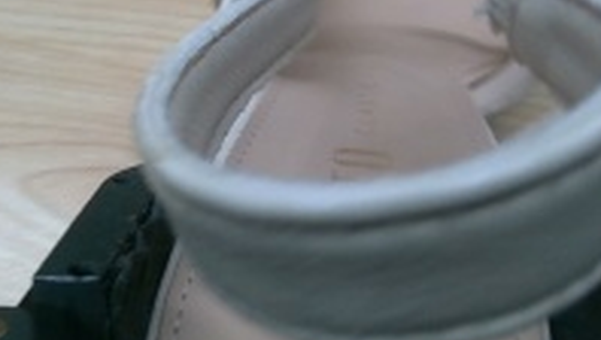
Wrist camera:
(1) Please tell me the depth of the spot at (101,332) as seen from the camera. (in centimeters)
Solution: It's roughly 7.2 cm from the lens.
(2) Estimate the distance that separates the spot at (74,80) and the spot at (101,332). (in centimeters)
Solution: ~13.3 cm
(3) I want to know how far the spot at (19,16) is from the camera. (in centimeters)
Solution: Its depth is about 20.4 cm.
